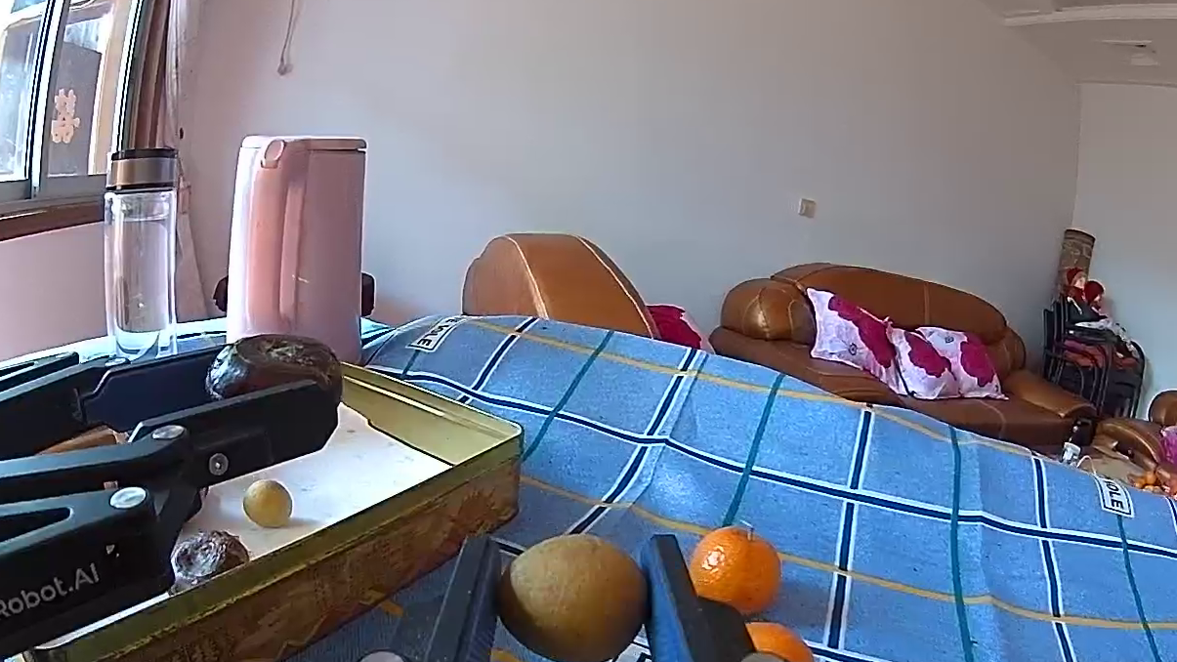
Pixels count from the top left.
### To separate the small yellow fruit seen at (267, 503) from the orange seen at (734, 564) by inserting the gripper between them, on which side of the orange seen at (734, 564) does it enter in the image, right or left?
Left

### Cutting the print down the middle and keeping only the left piece, would you still have most of the small yellow fruit seen at (267, 503)?
Yes

### Assuming the small yellow fruit seen at (267, 503) and the yellow-green fruit seen at (570, 596) were identical in real size, which would cover more pixels, the small yellow fruit seen at (267, 503) or the yellow-green fruit seen at (570, 596)?
The yellow-green fruit

### To get the orange seen at (734, 564) sharp after focusing on the yellow-green fruit seen at (570, 596), would the focus have to move closer in?
No

